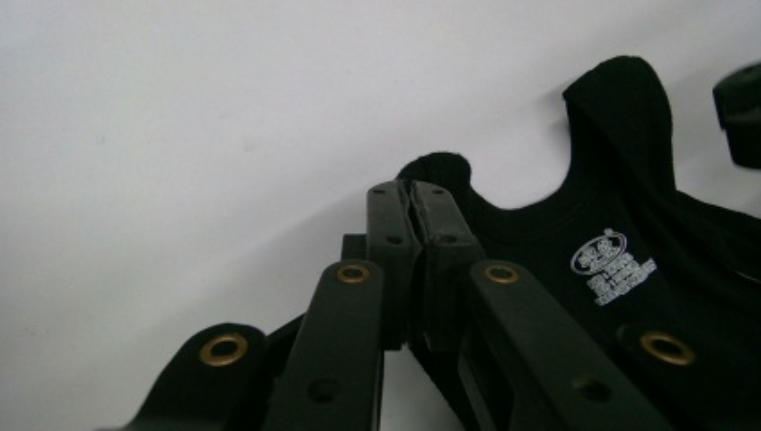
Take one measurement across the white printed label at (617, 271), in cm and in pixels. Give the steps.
True size ≈ 2.4 cm
Endpoints: (594, 239), (630, 290)
Size in pixels = √((630 − 594)² + (290 − 239)²) = 62 px
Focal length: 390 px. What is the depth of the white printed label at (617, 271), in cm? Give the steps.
Depth = focal length × true size / size in pixels = 390 × 2.4 / 62 = 15.1 cm
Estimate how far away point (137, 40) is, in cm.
19.5
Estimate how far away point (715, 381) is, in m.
0.053
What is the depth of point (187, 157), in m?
0.172
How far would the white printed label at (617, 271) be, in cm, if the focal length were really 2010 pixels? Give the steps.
Depth = focal length × true size / size in pixels = 2010 × 2.4 / 62 = 77.8 cm
